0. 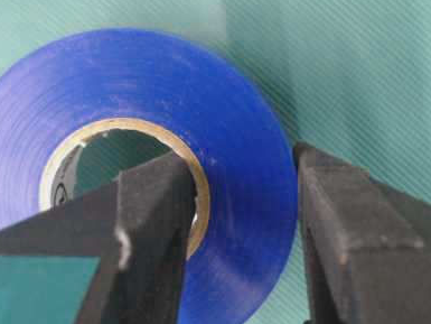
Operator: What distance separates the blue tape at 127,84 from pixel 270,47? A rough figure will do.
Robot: 5cm.
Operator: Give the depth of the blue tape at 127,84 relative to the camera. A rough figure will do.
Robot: 14cm.
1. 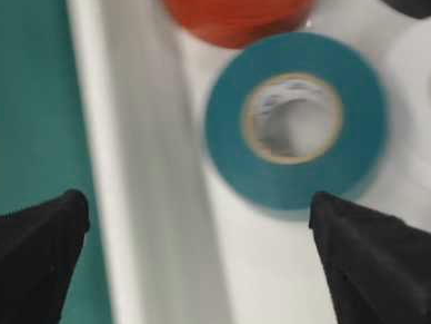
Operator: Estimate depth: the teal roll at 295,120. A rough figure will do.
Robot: 30cm.
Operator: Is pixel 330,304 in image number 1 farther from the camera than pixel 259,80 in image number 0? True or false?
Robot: True.
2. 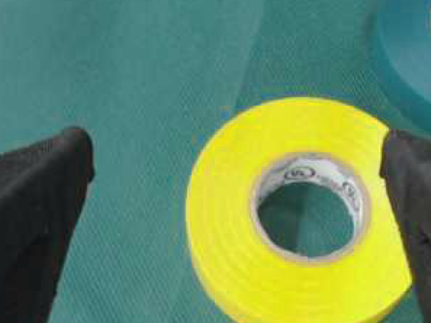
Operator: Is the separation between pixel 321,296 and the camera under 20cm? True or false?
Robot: False.
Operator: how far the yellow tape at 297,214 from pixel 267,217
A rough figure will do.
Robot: 1cm.
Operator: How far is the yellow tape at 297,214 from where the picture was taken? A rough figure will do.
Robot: 30cm.
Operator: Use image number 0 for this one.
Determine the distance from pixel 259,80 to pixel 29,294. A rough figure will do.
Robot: 11cm.
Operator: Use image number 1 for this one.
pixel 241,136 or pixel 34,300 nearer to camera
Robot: Pixel 34,300.
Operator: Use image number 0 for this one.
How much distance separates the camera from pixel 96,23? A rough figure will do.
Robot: 19cm.
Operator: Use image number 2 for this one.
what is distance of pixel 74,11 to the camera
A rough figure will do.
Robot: 33cm.
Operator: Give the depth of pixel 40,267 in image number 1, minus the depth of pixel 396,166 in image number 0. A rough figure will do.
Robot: -5cm.
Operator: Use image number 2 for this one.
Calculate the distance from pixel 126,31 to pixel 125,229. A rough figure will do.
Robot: 7cm.
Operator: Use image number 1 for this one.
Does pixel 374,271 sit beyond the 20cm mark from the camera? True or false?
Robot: False.
